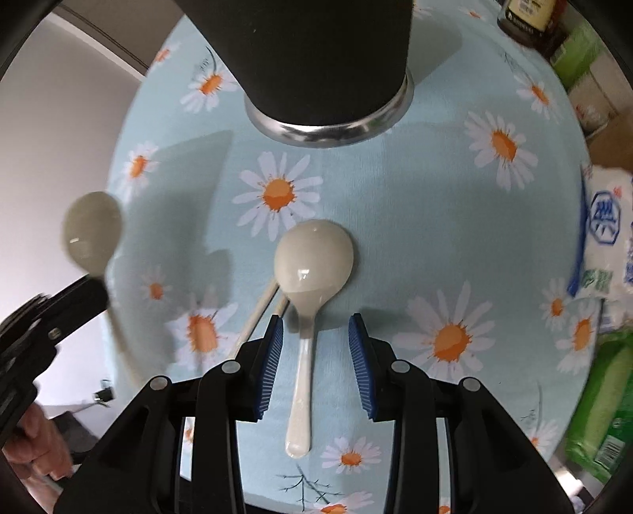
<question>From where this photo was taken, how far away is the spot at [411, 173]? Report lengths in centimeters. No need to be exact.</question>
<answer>12 centimetres</answer>
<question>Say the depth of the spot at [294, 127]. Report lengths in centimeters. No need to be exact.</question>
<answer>13 centimetres</answer>
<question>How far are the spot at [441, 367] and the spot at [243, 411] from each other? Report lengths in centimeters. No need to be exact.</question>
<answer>11 centimetres</answer>
